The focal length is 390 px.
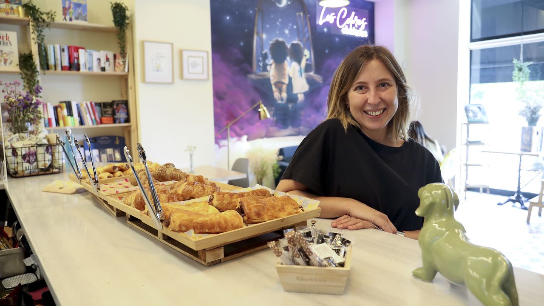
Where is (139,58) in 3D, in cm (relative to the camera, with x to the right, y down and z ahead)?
(-142, -101, 419)

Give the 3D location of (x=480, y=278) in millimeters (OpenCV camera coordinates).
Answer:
(380, 228, 709)

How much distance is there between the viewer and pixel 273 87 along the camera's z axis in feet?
19.0

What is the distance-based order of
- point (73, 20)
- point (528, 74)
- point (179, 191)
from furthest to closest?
point (528, 74)
point (73, 20)
point (179, 191)

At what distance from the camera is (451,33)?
6.38 metres

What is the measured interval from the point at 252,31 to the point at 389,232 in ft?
15.2

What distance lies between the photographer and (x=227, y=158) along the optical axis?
5383mm

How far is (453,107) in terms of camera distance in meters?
6.43

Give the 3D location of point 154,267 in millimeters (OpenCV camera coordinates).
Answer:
(-304, 295, 1012)

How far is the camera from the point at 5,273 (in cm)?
160

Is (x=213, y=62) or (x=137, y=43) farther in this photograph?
(x=213, y=62)

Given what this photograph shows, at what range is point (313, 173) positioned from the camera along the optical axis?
1531 millimetres

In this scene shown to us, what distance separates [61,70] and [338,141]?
3.43 meters

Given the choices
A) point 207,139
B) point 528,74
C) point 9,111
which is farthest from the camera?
point 528,74

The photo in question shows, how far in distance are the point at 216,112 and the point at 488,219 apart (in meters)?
3.84

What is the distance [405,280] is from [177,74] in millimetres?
3987

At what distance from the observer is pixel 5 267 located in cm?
161

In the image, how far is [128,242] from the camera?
3.95ft

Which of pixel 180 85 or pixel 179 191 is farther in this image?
pixel 180 85

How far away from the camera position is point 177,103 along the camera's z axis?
4449mm

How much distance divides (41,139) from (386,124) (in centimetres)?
228

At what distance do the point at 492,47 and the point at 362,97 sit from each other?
5791mm

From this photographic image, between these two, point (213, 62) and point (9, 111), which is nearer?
point (9, 111)
